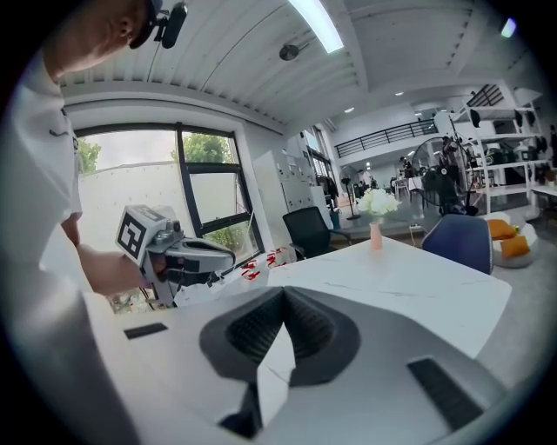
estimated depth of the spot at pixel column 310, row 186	2.4m
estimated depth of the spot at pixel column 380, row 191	0.5m
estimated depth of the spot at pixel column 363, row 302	0.3m
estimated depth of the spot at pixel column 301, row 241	1.4m
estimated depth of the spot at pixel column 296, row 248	1.2m
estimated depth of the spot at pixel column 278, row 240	2.0m
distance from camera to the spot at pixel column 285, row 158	1.9m
